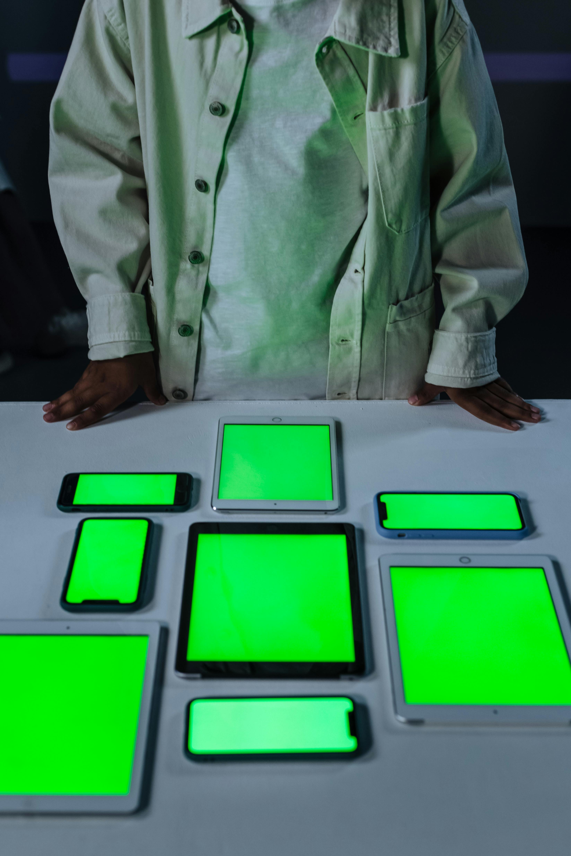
What is the range offset of the shirt cuff seen at [462, 359] behind the portrait-oriented smartphone seen at [450, 515]? Roughly is fine.
=> The gap is 7 in.
Depth ordering question: the green screen tablet seen at [270, 600] in front of pixel [268, 111] relative to the camera?
=> yes
Estimate how far the white-framed tablet seen at [276, 465] lies from the black smartphone seen at [126, 491] in the physical scene. Roughly is fine.
=> Around 7 in.
Tell me how far into the scene the black smartphone seen at [126, 491] sits, measured from the camera. Roughly is fine.
=> About 37 in from the camera.
Find the distance between the smartphone with green screen seen at [270, 728] and the shirt cuff seen at [462, 359]. Roughly is fine.
=> Around 22 in.
Given the smartphone with green screen seen at [270, 728] and the white-framed tablet seen at [276, 465], return the one farther from the camera.
=> My answer is the white-framed tablet.
the depth at pixel [320, 27]? Roughly is fine.
=> Roughly 38 in from the viewpoint.
